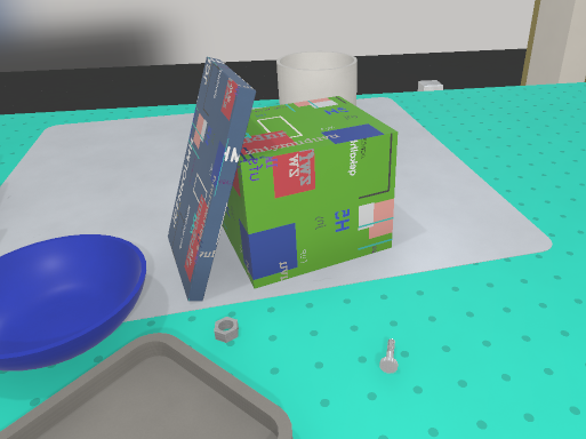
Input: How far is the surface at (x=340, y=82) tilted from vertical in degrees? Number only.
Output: 0
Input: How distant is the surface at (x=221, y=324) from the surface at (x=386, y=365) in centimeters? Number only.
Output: 10.0
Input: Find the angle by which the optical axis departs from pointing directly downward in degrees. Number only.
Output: 58
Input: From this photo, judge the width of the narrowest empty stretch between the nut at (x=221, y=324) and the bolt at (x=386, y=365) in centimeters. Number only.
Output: 8.4
